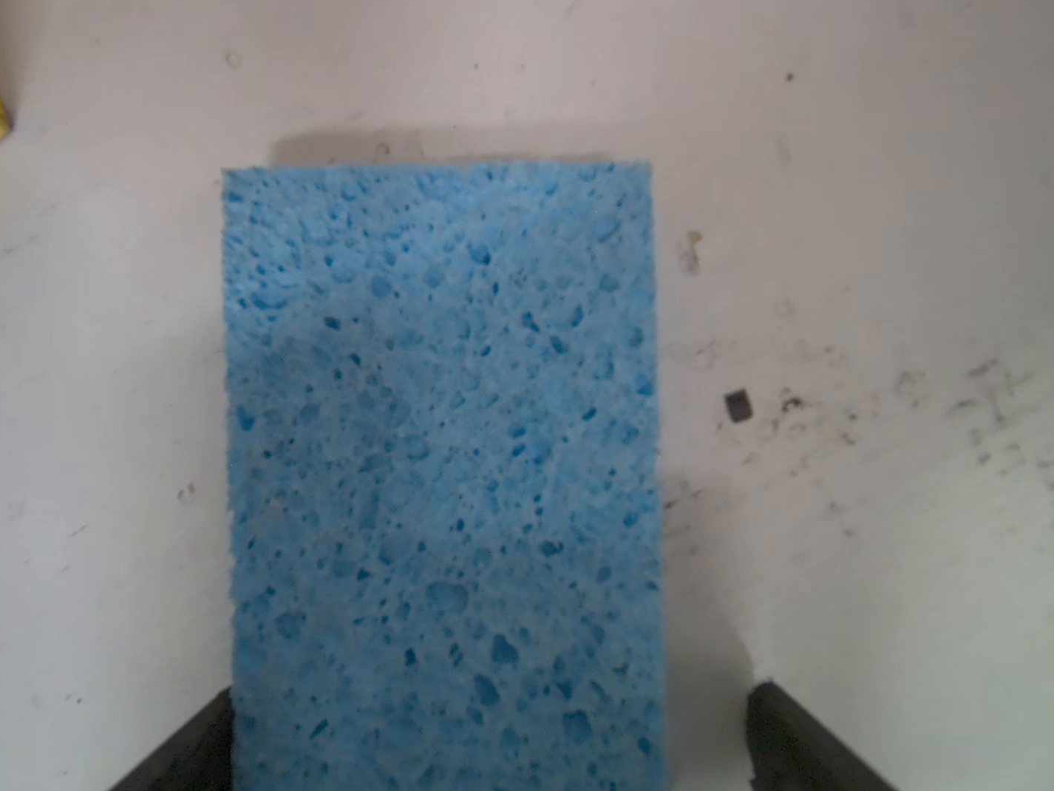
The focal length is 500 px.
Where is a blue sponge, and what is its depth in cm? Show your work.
Pixel: (448, 489)
Opposite edges: (231, 525), (659, 517)
Size in the image = √((659 − 231)² + (525 − 517)²) = 428 px
Real size ≈ 7.0 cm
Distance = focal length × real size / size in the image = 500 × 7.0 / 428 = 8.2 cm
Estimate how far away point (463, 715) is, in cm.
8.1
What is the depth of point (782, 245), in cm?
9.8
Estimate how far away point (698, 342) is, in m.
0.098
